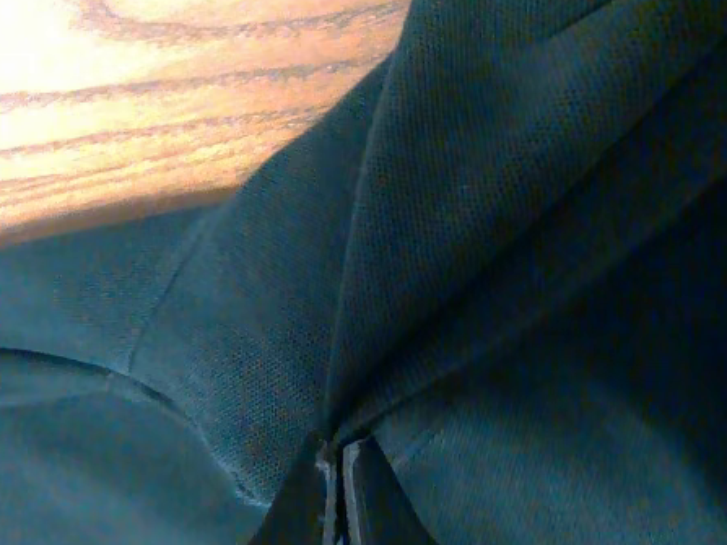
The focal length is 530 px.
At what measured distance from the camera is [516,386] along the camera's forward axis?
12.2 cm

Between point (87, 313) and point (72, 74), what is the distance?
7.8 centimetres

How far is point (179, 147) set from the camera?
0.497ft

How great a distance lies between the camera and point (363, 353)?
0.12m

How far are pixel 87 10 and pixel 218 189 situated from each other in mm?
78

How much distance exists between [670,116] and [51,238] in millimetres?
178

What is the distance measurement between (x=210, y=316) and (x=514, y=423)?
8.3cm

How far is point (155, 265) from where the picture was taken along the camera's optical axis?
155 millimetres

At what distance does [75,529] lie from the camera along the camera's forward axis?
16.8cm

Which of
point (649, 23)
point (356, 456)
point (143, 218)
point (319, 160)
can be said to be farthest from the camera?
point (143, 218)

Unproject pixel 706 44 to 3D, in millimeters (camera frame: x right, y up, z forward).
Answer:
(69, 46, 109)

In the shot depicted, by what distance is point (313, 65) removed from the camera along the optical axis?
0.14 meters

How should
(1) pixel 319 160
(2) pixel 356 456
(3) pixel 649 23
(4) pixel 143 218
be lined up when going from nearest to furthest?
1. (2) pixel 356 456
2. (3) pixel 649 23
3. (1) pixel 319 160
4. (4) pixel 143 218

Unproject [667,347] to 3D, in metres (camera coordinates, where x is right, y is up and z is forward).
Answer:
(0.064, -0.016, 0.114)

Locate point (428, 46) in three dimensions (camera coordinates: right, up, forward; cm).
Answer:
(1.5, 5.1, 12.0)

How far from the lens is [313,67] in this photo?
0.452 ft

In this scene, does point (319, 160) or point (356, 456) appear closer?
point (356, 456)

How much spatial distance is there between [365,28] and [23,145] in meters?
0.12

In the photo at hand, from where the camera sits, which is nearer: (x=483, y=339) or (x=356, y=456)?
(x=356, y=456)

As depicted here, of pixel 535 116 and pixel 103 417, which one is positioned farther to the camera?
pixel 103 417

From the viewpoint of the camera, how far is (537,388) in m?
0.12

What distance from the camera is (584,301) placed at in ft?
0.39

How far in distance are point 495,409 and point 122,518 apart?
0.12m
